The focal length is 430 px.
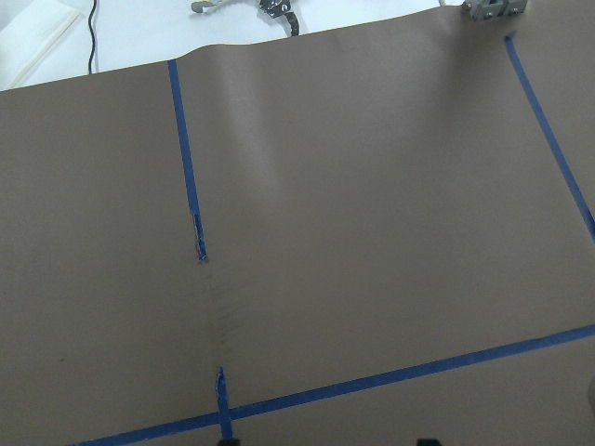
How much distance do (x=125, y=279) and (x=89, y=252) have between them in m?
0.050

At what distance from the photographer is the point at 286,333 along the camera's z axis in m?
0.418

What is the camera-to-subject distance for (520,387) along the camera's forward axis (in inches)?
15.67

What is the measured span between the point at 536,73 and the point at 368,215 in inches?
10.58

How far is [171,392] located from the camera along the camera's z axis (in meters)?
0.403

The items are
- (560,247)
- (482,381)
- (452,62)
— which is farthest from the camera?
(452,62)

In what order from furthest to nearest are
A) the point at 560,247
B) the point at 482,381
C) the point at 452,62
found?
the point at 452,62
the point at 560,247
the point at 482,381

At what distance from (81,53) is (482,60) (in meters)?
0.558

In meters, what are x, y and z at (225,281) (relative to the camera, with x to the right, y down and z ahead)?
(-0.073, 0.056, 0.435)

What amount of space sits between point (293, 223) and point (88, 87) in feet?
0.973

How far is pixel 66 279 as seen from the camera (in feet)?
1.437

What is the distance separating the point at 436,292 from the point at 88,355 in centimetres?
34.3

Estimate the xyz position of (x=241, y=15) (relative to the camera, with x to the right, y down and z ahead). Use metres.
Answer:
(-0.084, -0.313, 0.642)

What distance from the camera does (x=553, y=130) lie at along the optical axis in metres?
0.481

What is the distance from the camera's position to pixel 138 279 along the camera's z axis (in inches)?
17.21

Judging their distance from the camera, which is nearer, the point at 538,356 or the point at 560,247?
the point at 538,356

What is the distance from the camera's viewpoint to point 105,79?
20.25 inches

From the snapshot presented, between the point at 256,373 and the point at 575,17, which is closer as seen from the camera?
the point at 256,373

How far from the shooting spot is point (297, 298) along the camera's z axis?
428mm

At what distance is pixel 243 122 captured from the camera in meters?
0.494

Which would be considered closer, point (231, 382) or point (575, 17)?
point (231, 382)

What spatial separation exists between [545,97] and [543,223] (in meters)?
0.155

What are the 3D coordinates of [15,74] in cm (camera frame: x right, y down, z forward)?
(-41.1, -22.0, 62.6)
